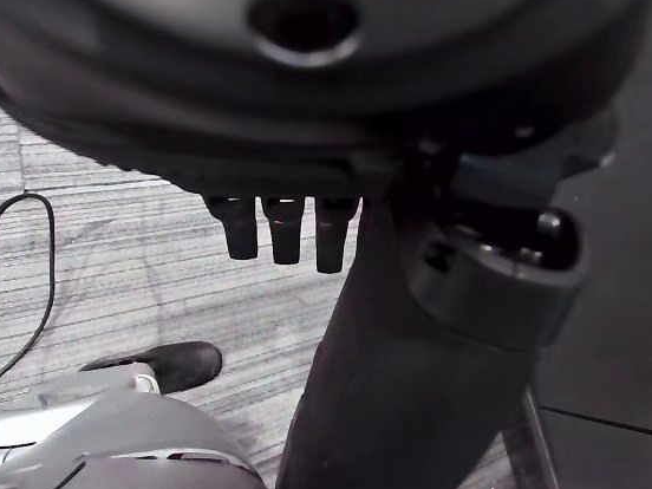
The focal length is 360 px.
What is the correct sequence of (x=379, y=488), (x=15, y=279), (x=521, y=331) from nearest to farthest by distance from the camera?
(x=521, y=331), (x=379, y=488), (x=15, y=279)

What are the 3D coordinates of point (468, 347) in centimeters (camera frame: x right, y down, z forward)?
(2.9, 2.1, 7.1)

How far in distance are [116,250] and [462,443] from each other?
0.63m

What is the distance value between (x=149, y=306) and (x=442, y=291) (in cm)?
60.2

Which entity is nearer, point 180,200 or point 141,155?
point 141,155

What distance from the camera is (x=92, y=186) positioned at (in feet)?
1.98

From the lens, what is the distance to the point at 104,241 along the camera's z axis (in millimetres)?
583

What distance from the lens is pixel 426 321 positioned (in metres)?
0.07

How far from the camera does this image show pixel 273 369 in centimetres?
59.0

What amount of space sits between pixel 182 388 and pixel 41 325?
0.22 metres

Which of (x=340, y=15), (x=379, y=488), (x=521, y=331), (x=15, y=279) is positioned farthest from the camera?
(x=15, y=279)

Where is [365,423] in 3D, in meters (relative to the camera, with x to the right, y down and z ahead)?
(0.011, 0.048, 0.093)

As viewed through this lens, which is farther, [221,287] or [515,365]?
[221,287]

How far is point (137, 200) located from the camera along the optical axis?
61.8 cm

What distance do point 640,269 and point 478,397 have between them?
320mm

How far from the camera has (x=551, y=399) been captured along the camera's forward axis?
1.323ft

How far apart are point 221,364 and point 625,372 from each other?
1.683 feet

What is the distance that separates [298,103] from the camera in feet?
0.16

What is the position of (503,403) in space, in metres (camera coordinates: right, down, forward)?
(0.040, 0.036, 0.078)

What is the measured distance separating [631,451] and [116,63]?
48.0cm

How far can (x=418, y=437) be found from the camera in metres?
0.09

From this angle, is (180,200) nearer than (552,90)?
No

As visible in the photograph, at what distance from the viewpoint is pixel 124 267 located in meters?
0.58
